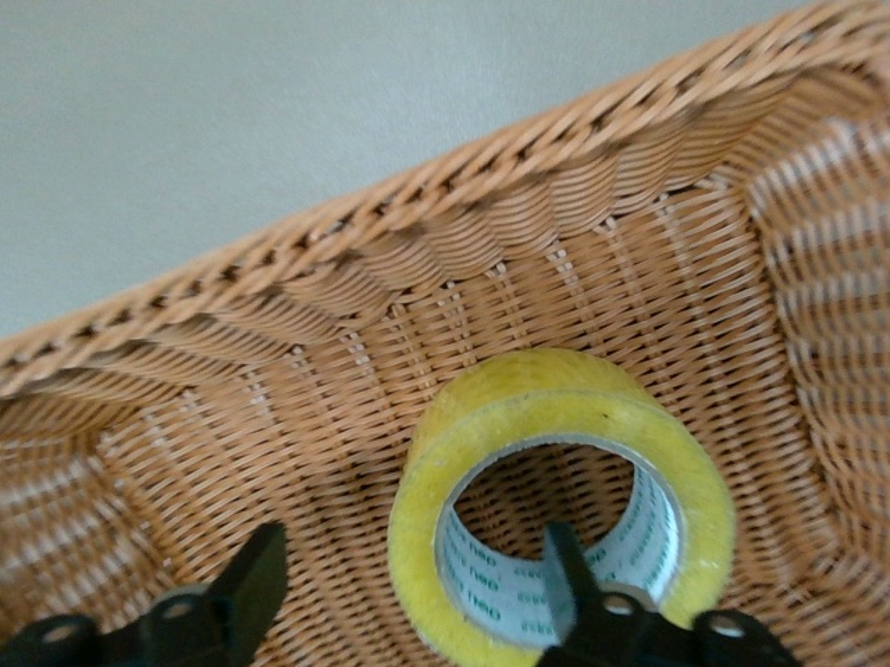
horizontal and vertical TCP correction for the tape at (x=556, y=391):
Right by 4.1 cm, up by 4.8 cm.
